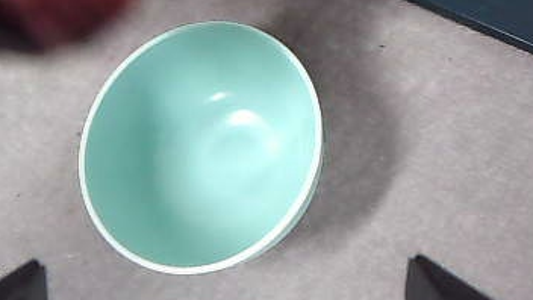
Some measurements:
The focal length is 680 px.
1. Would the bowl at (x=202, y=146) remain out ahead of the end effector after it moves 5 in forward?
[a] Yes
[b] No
a
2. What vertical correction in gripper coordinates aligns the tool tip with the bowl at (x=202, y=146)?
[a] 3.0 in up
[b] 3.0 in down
b
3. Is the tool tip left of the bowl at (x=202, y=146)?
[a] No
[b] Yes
a
